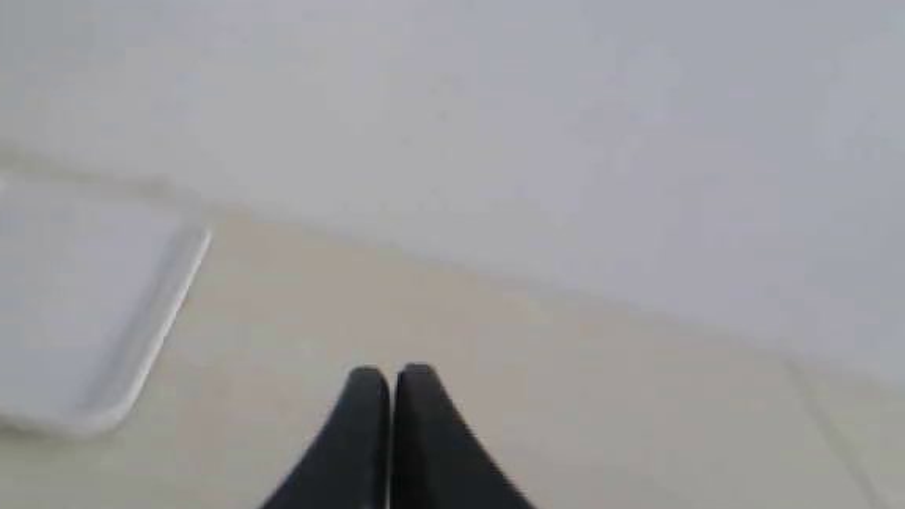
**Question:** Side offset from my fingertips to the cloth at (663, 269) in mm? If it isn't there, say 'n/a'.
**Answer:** n/a

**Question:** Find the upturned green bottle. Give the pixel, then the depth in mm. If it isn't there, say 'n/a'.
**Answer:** n/a

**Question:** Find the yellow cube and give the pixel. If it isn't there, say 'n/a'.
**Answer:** n/a

